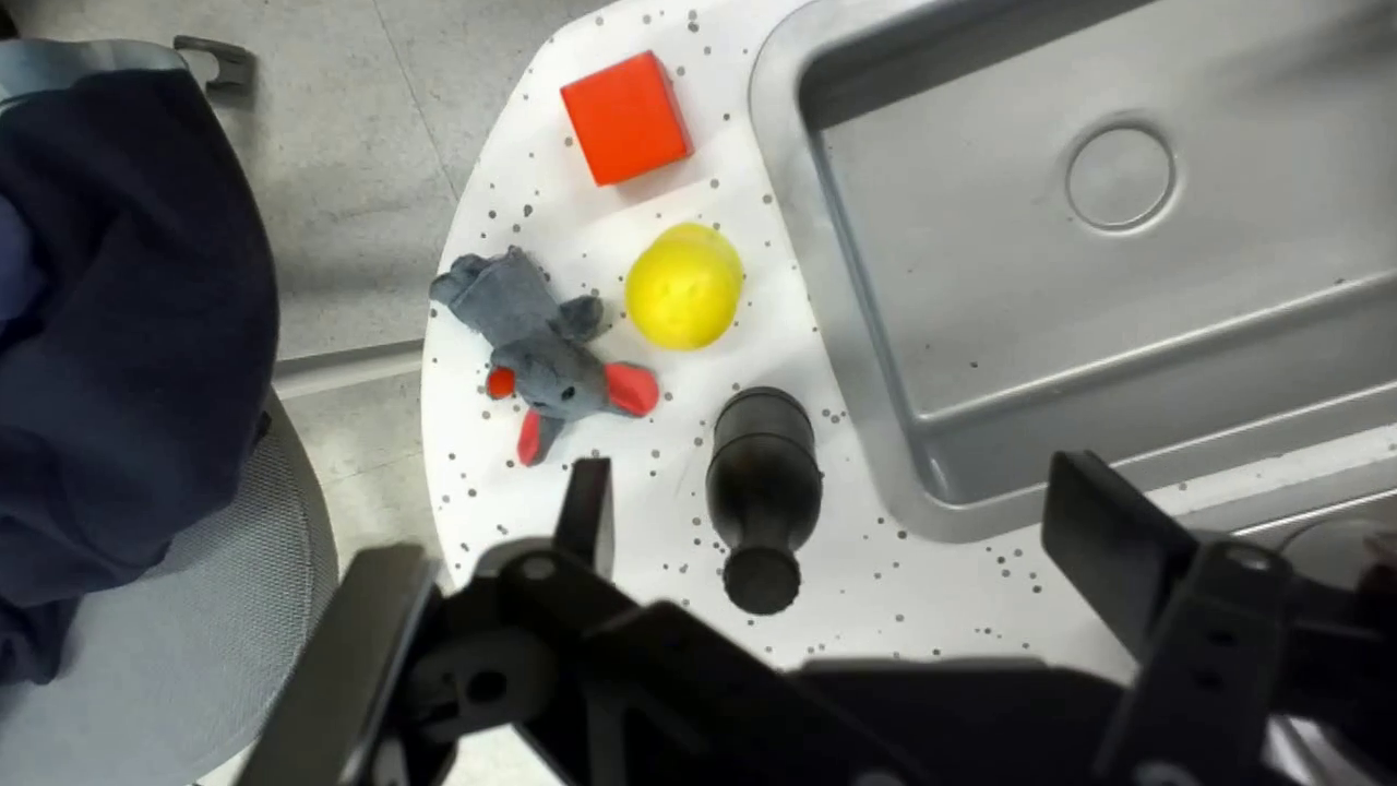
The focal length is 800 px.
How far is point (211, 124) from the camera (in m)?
0.426
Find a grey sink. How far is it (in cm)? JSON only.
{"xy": [900, 492], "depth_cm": 27.8}
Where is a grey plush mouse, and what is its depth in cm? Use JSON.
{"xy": [545, 360], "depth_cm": 24.5}
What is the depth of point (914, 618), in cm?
29.2
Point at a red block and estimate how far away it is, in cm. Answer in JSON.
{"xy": [624, 118], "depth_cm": 23.1}
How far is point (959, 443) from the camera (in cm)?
33.0
